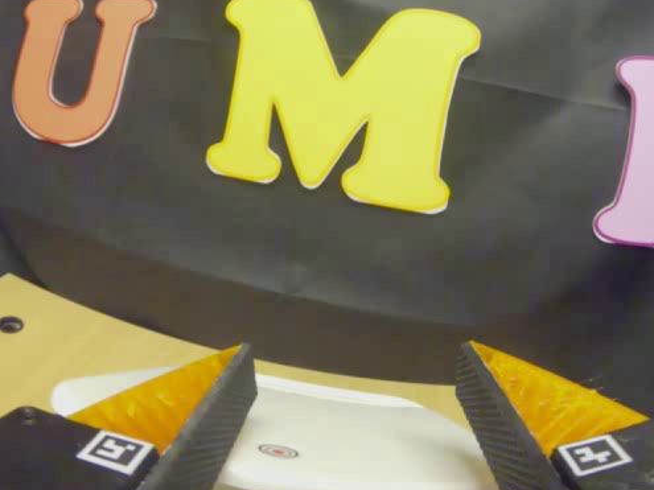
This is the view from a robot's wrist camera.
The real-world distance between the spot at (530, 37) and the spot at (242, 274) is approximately 56.9 centimetres.
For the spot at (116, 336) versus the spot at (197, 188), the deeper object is the spot at (116, 336).
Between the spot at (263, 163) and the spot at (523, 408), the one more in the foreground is the spot at (523, 408).
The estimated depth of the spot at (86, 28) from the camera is 52.8 centimetres.
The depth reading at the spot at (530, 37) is 43.7 centimetres.
